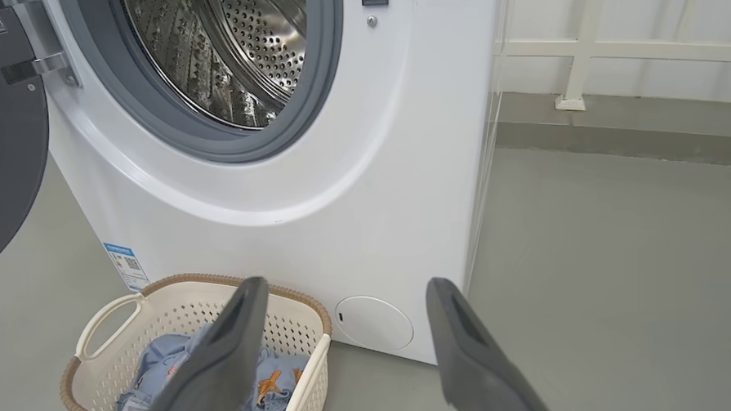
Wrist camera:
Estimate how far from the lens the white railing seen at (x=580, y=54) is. Approximately 1.029 meters.
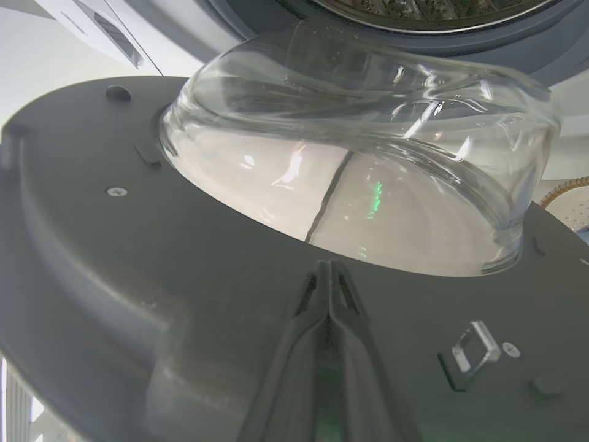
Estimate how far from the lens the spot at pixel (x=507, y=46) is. Approximately 0.279 meters.
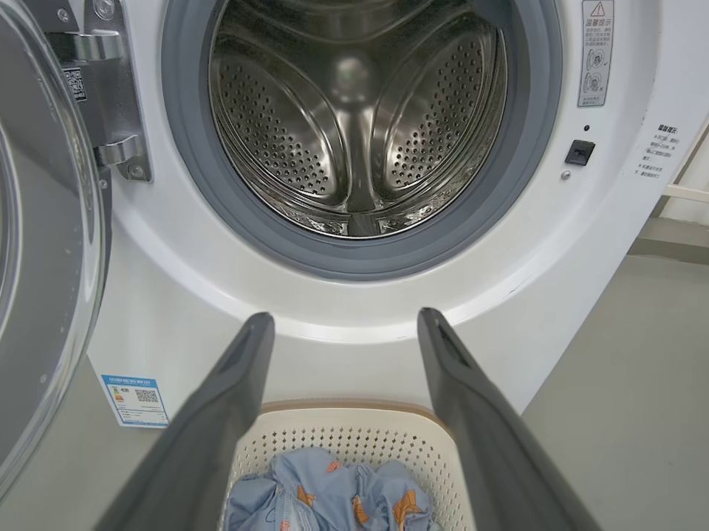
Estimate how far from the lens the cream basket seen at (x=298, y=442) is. Approximately 0.462 meters.
